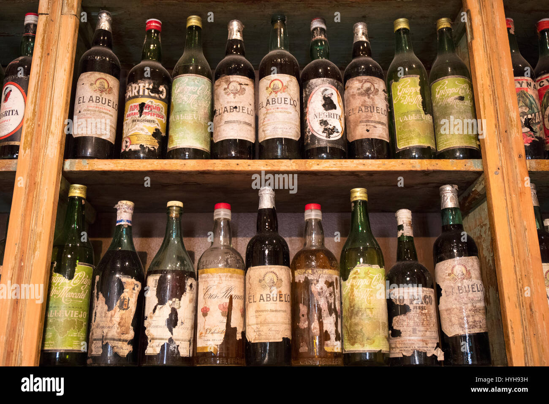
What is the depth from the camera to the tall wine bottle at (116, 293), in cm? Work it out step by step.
Opposite edges: (125, 200), (113, 364)
Physical span across the view ≈ 34.5 cm
Apparent span = √((125 - 113)² + (364 - 200)²) = 164 px
Focal length ≈ 480 px
Depth = focal length × physical span / apparent span = 480 × 34.5 / 164 = 101.0 cm
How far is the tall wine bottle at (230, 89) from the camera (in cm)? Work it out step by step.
Opposite edges: (233, 19), (233, 159)
Physical span across the view ≈ 32.3 cm
Apparent span = 159 - 19 = 140 px
Depth = focal length × physical span / apparent span = 480 × 32.3 / 140 = 110.7 cm
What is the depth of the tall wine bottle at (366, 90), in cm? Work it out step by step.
Opposite edges: (363, 22), (369, 159)
Physical span across the view ≈ 32.2 cm
Apparent span = √((369 - 363)² + (159 - 22)²) = 137 px
Depth = focal length × physical span / apparent span = 480 × 32.2 / 137 = 112.8 cm
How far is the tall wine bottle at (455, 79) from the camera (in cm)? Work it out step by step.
Opposite edges: (444, 18), (458, 158)
Physical span across the view ≈ 33.3 cm
Apparent span = √((458 - 444)² + (158 - 18)²) = 141 px
Depth = focal length × physical span / apparent span = 480 × 33.3 / 141 = 113.4 cm
